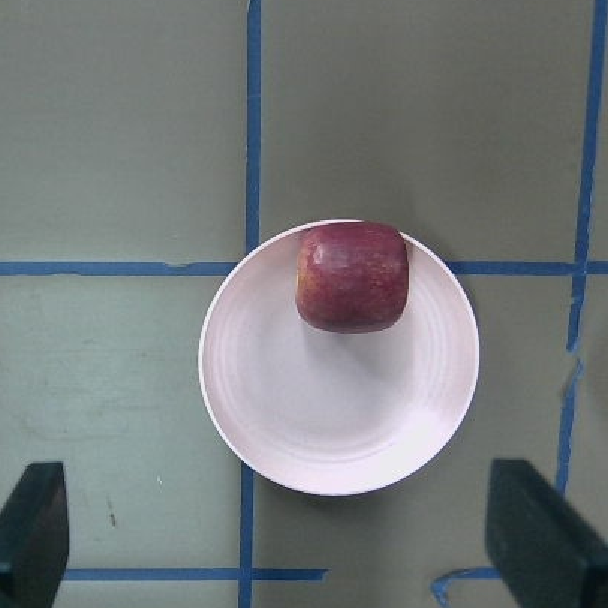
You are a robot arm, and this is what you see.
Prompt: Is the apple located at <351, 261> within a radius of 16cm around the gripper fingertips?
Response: no

